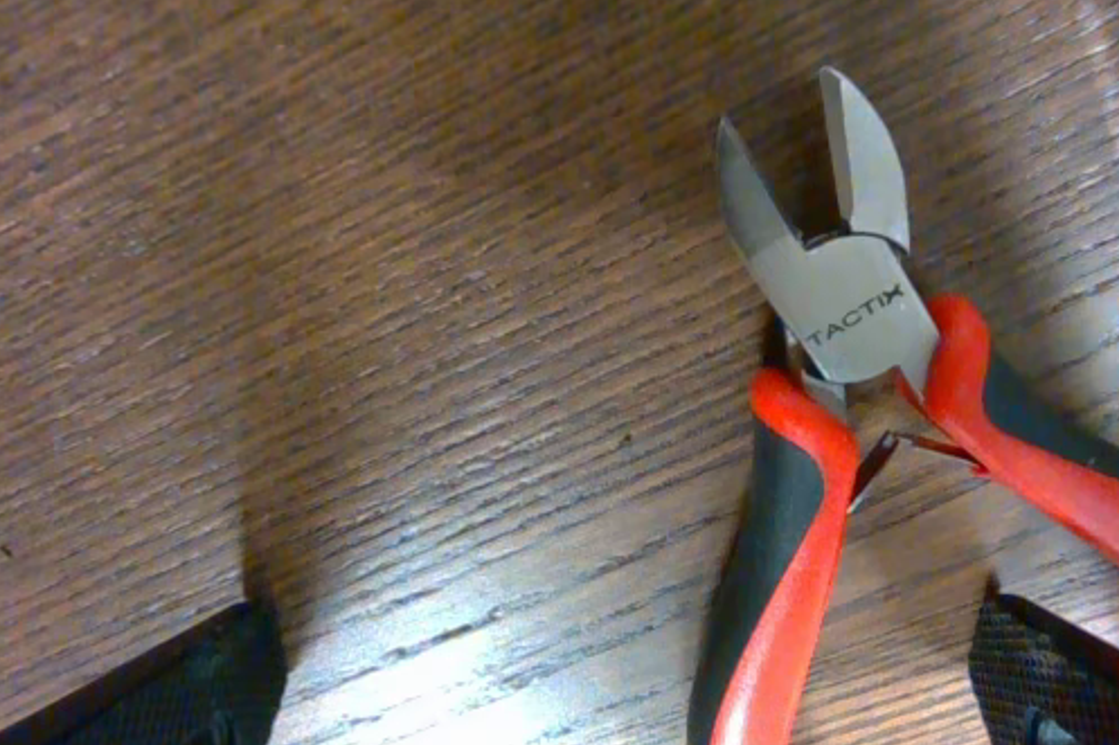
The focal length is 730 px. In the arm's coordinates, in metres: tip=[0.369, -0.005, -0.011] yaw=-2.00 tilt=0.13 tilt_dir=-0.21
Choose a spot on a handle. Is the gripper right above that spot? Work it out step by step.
Handle: at (773, 595)
Spot straight below the gripper: (626, 630)
Error right in the image ~ 0.017 m
Error up in the image ~ 0.013 m
Image right, in the arm's axes = (cos(yaw), sin(yaw)) = (cos(-2.00), sin(-2.00)) = (-0.416, -0.909)
Image up, in the arm's axes = (-sin(yaw), cos(yaw)) = (0.909, -0.416)
Move = error right * image right + error up * image up = 0.017 * (-0.416, -0.909) + 0.013 * (0.909, -0.416) = (0.005, -0.021) m
New position = tip + move = (0.369, -0.005) + (0.005, -0.021) = (0.374, -0.026) m
Length of the move = sqrt(0.005**2 + (-0.021)**2) = 0.022 m
Lined up (within 0.02 m)? 0.022 >= 0.02, so no
